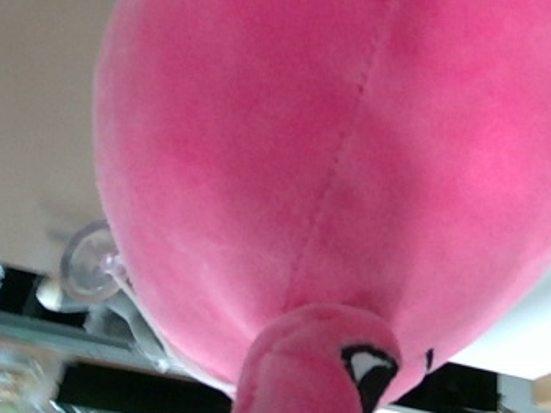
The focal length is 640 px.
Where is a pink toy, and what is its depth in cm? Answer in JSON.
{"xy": [359, 77], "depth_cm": 13.4}
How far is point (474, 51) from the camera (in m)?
0.141
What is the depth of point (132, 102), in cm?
14.6
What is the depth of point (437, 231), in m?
0.137
